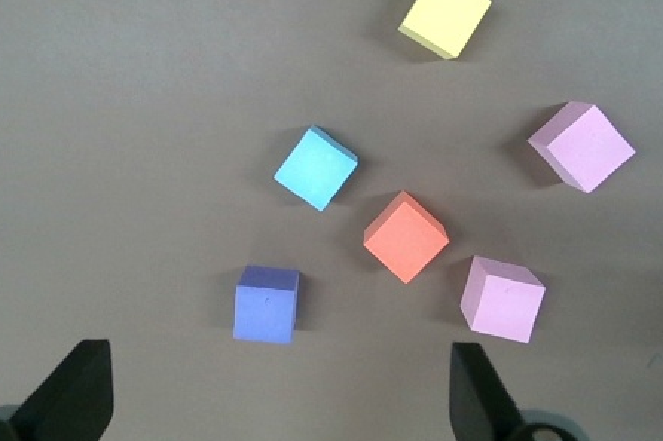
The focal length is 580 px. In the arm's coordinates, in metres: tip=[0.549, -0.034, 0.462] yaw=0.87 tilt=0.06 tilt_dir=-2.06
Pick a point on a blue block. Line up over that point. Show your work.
Blue block: at (320, 165)
Spot straight below the gripper: (331, 179)
Offset right in the image ≈ -0.011 m
Offset up in the image ≈ 0.013 m
Image right, in the arm's axes = (cos(yaw), sin(yaw)) = (cos(0.87), sin(0.87)) = (0.645, 0.764)
Image up, in the arm's axes = (-sin(yaw), cos(yaw)) = (-0.764, 0.645)
Move = offset right * image right + offset up * image up = -0.011 * (0.645, 0.764) + 0.013 * (-0.764, 0.645) = (-0.017, 0.000) m
New position = tip + move = (0.549, -0.034) + (-0.017, 0.000) = (0.532, -0.034) m
Distance to move = sqrt((-0.017)^2 + 0.000^2) = 0.017 m
Lined up before the move (within 0.02 m)? 0.017 < 0.02, so yes
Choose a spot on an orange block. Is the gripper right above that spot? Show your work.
Orange block: at (406, 236)
Spot straight below the gripper: (331, 179)
Offset right in the image ≈ 0.073 m
Offset up in the image ≈ -0.059 m
Image right, in the arm's axes = (cos(yaw), sin(yaw)) = (cos(0.87), sin(0.87)) = (0.645, 0.764)
Image up, in the arm's axes = (-sin(yaw), cos(yaw)) = (-0.764, 0.645)
Move = offset right * image right + offset up * image up = 0.073 * (0.645, 0.764) + (-0.059) * (-0.764, 0.645) = (0.092, 0.018) m
New position = tip + move = (0.549, -0.034) + (0.092, 0.018) = (0.641, -0.016) m
Distance to move = sqrt(0.092^2 + 0.018^2) = 0.094 m
Lined up (within 0.02 m)? 0.094 >= 0.02, so no
